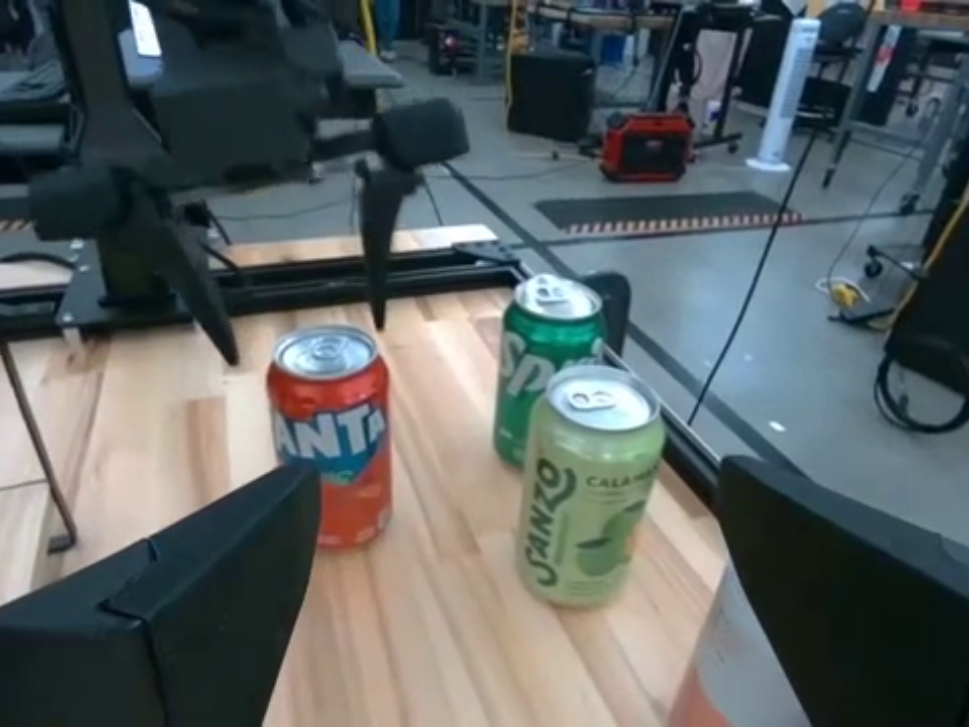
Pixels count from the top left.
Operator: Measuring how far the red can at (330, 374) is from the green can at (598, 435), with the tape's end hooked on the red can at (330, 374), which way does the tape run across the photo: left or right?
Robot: right
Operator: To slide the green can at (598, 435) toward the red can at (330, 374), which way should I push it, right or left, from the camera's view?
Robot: left
